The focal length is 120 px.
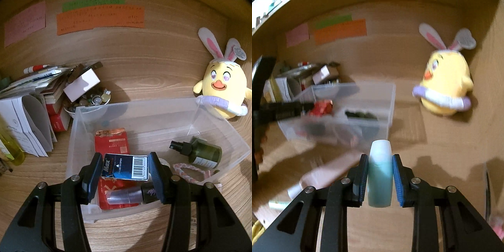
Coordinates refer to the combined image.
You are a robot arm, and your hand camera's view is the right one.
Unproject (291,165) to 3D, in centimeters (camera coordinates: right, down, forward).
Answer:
(-17.7, 8.0, 18.8)

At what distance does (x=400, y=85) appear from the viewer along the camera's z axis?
15.88 inches

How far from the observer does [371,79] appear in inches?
16.07

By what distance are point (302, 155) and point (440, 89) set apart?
32.9cm

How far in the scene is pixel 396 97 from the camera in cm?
39.0

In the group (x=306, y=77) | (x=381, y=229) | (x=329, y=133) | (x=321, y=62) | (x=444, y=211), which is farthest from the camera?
(x=321, y=62)

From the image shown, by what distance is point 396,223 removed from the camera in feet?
0.384

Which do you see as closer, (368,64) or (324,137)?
(324,137)

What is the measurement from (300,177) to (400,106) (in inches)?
12.15

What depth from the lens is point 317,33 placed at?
0.312 m

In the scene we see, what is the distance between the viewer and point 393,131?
0.258 m

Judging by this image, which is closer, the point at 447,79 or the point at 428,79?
the point at 447,79

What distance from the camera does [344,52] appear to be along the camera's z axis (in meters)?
0.356

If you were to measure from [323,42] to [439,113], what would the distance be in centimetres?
46.2

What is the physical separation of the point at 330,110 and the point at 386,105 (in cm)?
15.9

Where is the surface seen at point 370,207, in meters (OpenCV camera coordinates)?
(-0.011, 0.113, 0.137)

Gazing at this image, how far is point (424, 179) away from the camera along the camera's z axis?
0.166 m

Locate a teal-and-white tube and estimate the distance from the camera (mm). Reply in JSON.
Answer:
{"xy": [380, 174], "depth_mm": 103}
